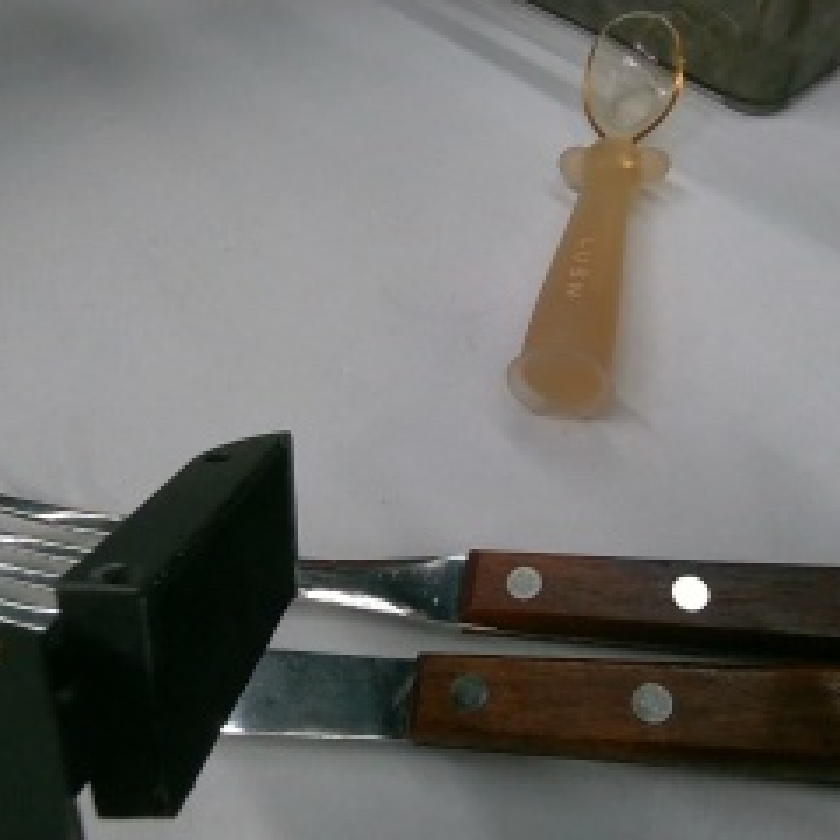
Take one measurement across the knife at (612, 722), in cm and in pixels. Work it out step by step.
True span ≈ 1.3 cm
Edges: (610, 756), (618, 662)
Span in the image = √((618 − 610)² + (756 − 662)²) = 94 px
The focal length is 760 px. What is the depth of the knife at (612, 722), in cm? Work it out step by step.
Distance = focal length × true span / span in the image = 760 × 1.3 / 94 = 10.5 cm
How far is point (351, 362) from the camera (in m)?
0.17
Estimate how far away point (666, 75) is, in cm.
22.2
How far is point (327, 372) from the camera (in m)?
0.17
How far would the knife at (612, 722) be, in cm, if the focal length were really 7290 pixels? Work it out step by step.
Distance = focal length × true span / span in the image = 7290 × 1.3 / 94 = 100.8 cm
